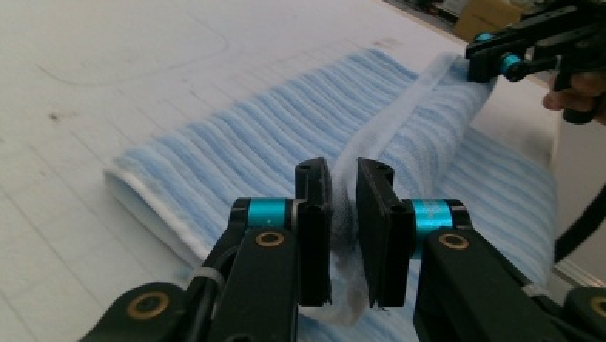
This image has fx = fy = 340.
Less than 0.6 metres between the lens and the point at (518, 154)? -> yes
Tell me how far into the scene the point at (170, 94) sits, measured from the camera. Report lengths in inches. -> Estimated at 9.0 inches.
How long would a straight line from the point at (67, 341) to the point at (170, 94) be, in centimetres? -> It's about 15.8 centimetres.
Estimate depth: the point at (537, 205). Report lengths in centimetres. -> Estimated at 24.3 centimetres.
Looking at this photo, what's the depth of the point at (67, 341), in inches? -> I'd say 4.6 inches.
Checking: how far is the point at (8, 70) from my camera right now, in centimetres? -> I'd say 20.6 centimetres.
